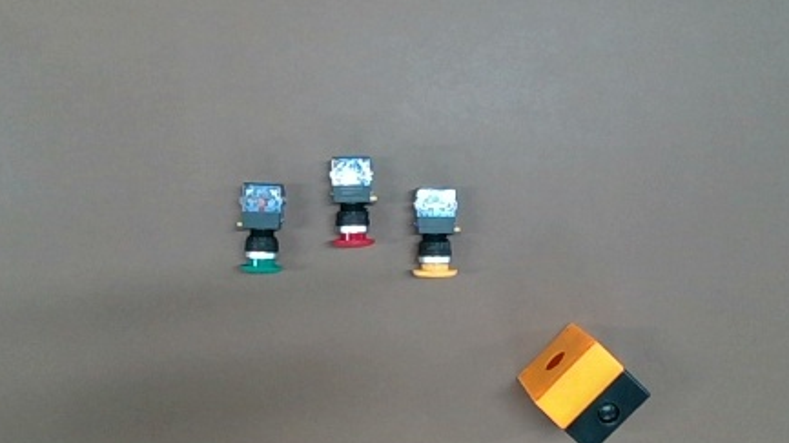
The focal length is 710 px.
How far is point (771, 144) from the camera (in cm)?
62.5
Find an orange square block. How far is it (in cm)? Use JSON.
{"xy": [574, 369], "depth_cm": 57.4}
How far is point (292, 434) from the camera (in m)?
0.658
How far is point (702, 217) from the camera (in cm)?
63.2
